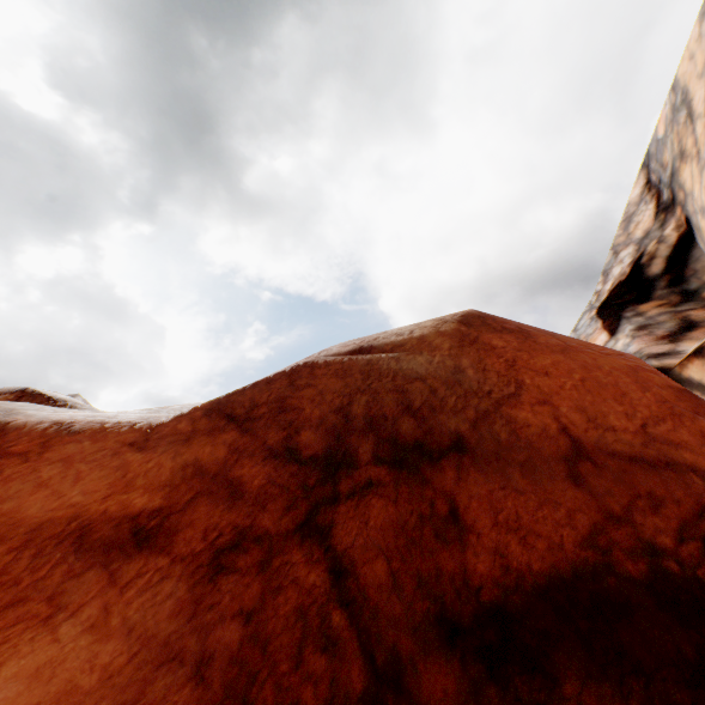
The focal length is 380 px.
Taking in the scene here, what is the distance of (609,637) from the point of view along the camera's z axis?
5.32ft

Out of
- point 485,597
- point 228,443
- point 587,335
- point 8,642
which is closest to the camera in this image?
point 485,597

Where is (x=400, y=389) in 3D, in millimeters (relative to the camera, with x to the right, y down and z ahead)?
(371, 285, 2930)

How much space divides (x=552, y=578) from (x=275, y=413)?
7.31 ft

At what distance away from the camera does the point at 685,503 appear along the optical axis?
196cm

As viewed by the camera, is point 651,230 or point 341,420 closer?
point 341,420

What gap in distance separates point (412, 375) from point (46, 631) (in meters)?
2.66

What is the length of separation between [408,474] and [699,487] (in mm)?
1551

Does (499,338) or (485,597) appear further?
(499,338)

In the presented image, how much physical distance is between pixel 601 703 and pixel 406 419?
64.9 inches

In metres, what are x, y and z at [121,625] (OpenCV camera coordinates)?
(-1.32, 1.57, 2.24)

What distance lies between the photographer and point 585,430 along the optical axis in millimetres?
2361

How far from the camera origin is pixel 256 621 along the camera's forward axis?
2.11 metres

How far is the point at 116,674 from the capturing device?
2075mm

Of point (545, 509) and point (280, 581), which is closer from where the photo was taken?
point (545, 509)

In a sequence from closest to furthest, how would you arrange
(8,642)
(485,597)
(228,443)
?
(485,597), (8,642), (228,443)

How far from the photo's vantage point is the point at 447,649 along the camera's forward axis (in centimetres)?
171

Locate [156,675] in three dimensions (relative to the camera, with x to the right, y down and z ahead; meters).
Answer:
(-1.05, 1.74, 2.10)

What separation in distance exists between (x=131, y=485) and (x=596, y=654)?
117 inches

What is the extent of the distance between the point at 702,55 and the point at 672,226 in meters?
4.22

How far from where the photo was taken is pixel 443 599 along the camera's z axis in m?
1.86

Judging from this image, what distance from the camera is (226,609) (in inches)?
88.6

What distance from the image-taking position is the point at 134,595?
2349 millimetres
